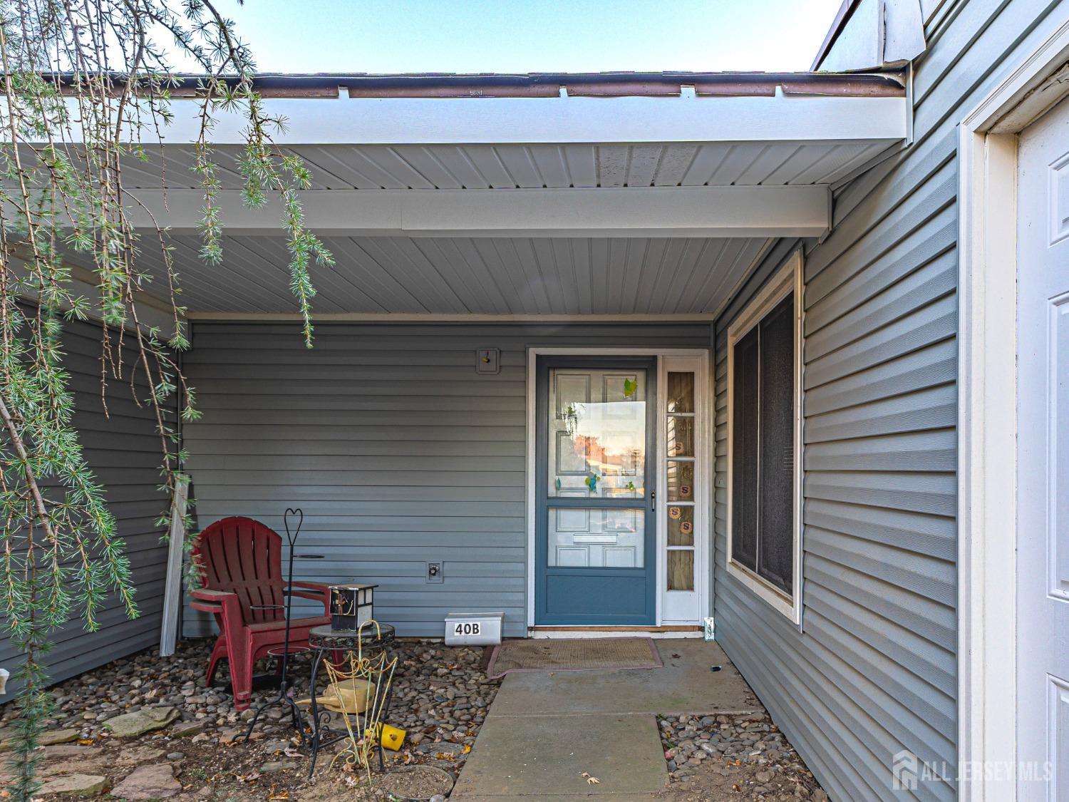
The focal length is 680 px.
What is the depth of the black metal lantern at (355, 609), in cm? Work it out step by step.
Edge pixels: (352, 583), (352, 630)
Real size ≈ 21.6 cm
Apparent size = 630 - 583 = 47 px
Depth = focal length * real size / apparent size = 680 * 21.6 / 47 = 312.5 cm
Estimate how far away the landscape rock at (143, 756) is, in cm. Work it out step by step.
Edge pixels: (115, 759), (165, 751)
Real size ≈ 22.9 cm
Apparent size = sqrt((165 - 115)^2 + (759 - 751)^2) = 51 px
Depth = focal length * real size / apparent size = 680 * 22.9 / 51 = 305.3 cm
